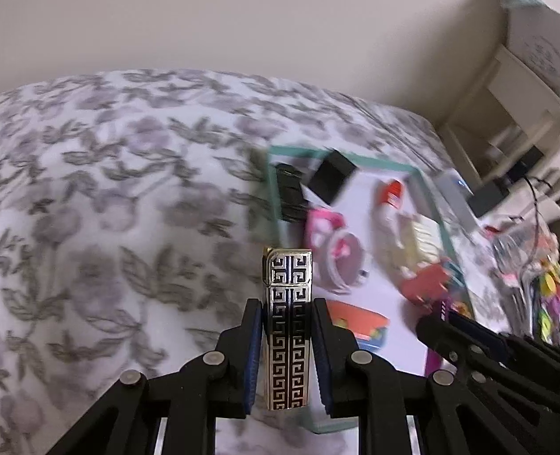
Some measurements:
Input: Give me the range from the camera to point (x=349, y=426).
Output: ~170 millimeters.
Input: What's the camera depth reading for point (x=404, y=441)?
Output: ~41 millimeters.
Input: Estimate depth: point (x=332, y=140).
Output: ~381 millimeters.
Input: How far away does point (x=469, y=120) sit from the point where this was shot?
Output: ~547 millimeters.
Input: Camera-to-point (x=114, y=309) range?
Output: ~198 millimeters.
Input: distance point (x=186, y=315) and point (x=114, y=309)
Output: ~67 millimeters.
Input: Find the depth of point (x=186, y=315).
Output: ~215 millimeters.
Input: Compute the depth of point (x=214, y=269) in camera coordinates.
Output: ~243 millimeters.
